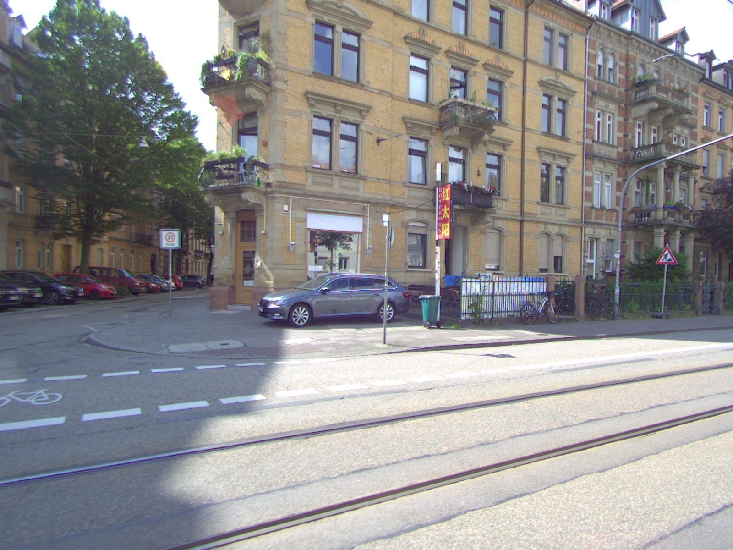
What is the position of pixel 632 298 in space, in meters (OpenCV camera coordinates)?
(11.24, 0.96, 18.90)

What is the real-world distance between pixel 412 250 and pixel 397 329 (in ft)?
36.9

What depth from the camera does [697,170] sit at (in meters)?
33.0

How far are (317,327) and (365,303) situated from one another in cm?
217

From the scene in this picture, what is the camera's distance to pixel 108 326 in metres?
12.3

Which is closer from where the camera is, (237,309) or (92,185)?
(237,309)

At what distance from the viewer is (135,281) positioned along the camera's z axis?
3234 centimetres

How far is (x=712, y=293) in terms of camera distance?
2154 cm

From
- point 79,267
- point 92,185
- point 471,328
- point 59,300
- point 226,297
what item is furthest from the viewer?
point 79,267

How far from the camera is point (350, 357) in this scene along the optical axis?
848 cm

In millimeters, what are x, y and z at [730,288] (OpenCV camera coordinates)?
(18230, 647, 22263)

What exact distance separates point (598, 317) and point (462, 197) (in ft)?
24.5

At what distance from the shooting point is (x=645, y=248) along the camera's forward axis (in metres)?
24.9

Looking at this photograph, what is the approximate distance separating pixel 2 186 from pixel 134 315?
17.5m

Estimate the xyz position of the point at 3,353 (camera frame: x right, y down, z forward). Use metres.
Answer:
(-6.64, 1.38, 8.36)

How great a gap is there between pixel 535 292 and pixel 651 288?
8.00 metres

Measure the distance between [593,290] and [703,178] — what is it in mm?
24176

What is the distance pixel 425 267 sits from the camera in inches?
808

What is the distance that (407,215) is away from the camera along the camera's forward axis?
791 inches

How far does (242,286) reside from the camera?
1804 centimetres

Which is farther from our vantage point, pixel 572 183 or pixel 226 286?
pixel 572 183

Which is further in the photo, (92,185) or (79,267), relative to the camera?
(79,267)

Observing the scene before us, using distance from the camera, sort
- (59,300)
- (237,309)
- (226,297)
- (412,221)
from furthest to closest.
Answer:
1. (59,300)
2. (412,221)
3. (226,297)
4. (237,309)
